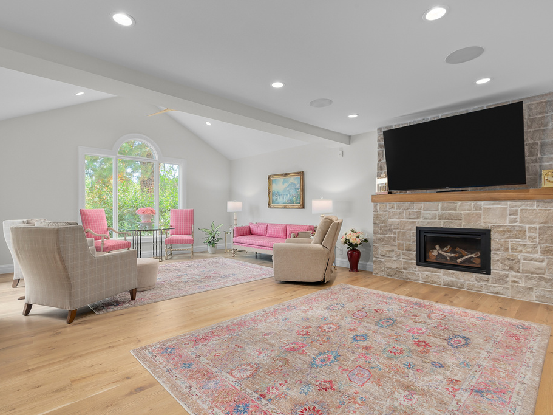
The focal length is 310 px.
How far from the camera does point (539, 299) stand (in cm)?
366

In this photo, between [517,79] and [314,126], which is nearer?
[517,79]

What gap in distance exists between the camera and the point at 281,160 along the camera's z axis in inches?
286

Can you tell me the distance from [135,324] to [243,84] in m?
2.74

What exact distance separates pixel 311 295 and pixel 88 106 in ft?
18.7

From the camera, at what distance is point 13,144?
522cm

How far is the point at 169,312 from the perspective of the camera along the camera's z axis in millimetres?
3219

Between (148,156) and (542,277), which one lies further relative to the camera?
(148,156)

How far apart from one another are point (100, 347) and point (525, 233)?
467cm

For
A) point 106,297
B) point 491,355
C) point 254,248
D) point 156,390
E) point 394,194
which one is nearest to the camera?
point 156,390

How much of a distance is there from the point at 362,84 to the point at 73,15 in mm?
2769

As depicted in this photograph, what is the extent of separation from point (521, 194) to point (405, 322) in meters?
2.29

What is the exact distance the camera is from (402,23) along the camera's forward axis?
2.34 meters

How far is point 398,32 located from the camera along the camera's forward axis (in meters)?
2.46

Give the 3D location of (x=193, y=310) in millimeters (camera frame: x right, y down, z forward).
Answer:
(-887, 1097, 3257)

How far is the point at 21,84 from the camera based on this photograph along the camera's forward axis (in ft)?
12.2

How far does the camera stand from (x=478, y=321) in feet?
9.82

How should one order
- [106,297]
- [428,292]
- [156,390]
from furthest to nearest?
[428,292] > [106,297] > [156,390]

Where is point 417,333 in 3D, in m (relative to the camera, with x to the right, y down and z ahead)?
(1.21, 1.09, 2.67)

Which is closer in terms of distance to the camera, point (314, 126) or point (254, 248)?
point (314, 126)

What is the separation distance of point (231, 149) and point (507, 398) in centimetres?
726

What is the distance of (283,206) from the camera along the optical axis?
23.5ft

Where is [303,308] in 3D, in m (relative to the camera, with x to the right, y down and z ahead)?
(0.28, 1.08, 3.30)
